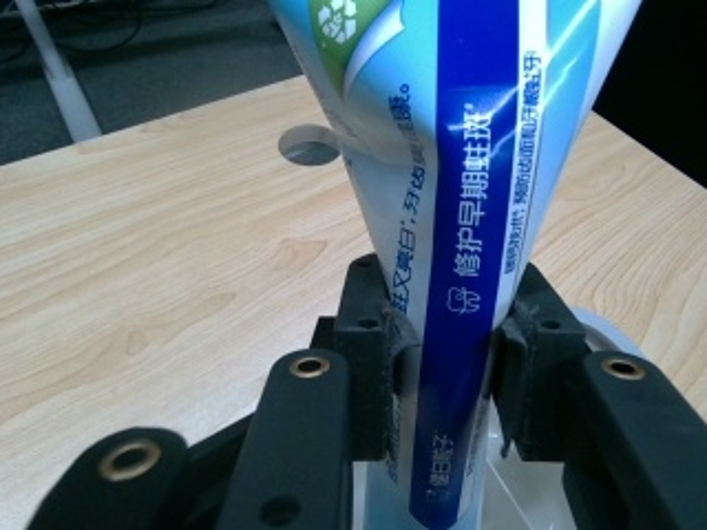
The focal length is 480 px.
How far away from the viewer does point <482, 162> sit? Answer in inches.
About 3 inches.
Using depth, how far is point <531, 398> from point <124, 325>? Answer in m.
About 0.25 meters.
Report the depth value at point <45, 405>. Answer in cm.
About 25 centimeters.
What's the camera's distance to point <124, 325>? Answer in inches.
About 11 inches.
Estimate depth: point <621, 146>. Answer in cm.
About 40 centimeters.
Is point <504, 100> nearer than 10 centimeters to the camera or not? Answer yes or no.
Yes.
